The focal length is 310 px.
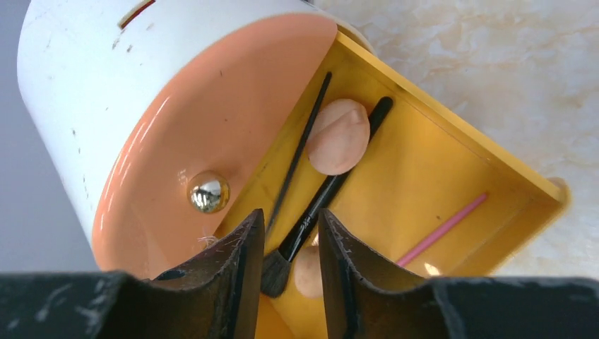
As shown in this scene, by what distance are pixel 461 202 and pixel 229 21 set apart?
0.17 m

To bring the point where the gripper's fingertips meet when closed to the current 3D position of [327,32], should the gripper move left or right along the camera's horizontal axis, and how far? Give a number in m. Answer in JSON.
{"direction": "right", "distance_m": 0.018}

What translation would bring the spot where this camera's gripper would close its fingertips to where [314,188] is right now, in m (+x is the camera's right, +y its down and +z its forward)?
(0.016, -0.006, 0.103)

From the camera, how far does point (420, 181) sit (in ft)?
0.70

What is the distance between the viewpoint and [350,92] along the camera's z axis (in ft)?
0.79

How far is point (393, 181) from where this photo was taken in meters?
0.22

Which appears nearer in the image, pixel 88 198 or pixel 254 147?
pixel 88 198

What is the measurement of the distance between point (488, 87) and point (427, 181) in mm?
136

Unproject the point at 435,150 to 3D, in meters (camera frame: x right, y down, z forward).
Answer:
(0.093, -0.015, 0.209)

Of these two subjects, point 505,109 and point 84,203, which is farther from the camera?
point 505,109

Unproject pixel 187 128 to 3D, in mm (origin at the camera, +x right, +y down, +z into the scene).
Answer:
(-52, -20, 141)

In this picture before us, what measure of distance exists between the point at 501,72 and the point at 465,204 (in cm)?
15.2

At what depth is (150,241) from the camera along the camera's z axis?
17.3 centimetres

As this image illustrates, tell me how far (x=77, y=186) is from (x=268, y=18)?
12.8cm

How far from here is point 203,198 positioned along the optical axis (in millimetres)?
159

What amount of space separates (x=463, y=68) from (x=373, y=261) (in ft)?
0.90

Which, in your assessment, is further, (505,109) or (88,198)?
(505,109)

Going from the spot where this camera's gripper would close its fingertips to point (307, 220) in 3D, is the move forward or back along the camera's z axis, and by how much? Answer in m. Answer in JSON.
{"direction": "forward", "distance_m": 0.097}

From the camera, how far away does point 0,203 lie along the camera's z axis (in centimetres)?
48.9

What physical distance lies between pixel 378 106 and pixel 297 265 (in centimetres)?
12.9

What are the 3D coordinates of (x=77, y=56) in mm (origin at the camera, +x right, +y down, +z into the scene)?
(-117, -61, 159)

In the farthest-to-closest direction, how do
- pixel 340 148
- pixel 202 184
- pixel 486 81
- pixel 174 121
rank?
pixel 486 81 → pixel 340 148 → pixel 202 184 → pixel 174 121

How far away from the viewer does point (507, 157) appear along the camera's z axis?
128 mm

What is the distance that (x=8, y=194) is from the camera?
496 mm

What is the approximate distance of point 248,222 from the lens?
120mm

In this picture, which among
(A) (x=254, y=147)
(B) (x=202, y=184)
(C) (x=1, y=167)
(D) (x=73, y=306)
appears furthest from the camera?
(C) (x=1, y=167)

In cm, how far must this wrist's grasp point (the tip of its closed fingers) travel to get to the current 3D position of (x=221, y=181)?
4.4
